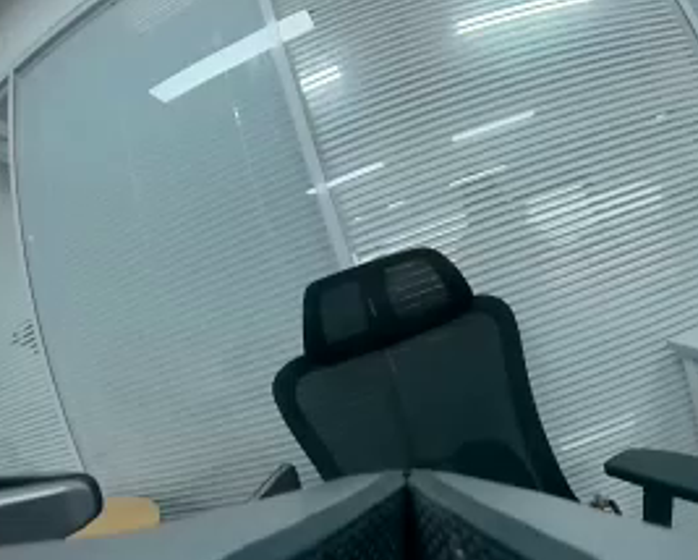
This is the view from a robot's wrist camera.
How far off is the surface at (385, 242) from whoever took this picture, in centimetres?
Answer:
89.8cm
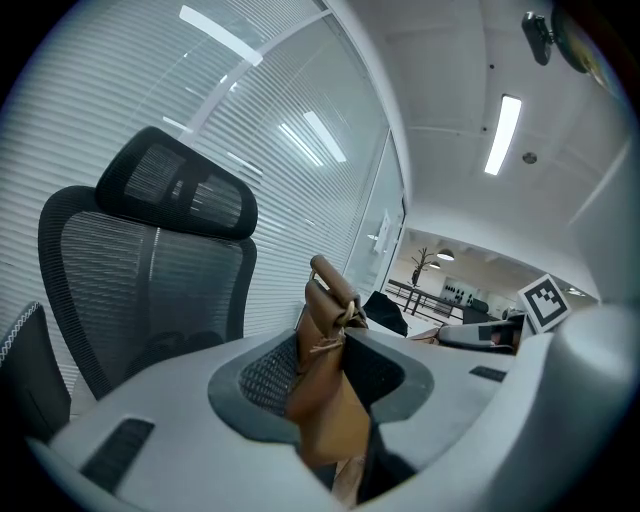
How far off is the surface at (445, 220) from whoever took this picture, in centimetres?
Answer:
228.8cm
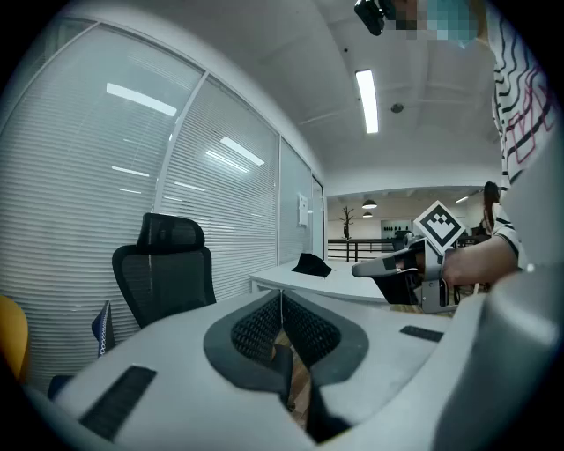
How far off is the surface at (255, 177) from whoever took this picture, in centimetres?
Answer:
113.4cm
